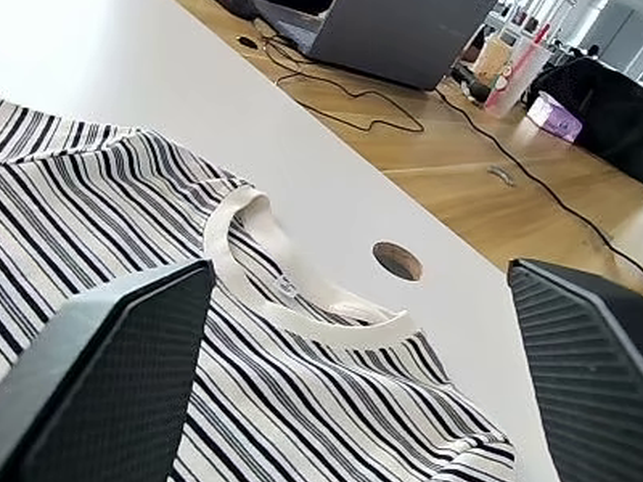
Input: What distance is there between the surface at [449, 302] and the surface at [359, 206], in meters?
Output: 0.126
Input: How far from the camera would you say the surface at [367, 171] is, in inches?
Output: 20.7
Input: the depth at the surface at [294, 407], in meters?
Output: 0.247
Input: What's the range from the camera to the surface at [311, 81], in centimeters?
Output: 69.6
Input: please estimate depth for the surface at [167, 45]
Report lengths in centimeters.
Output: 57.1
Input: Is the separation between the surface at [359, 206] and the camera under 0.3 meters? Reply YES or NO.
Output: NO
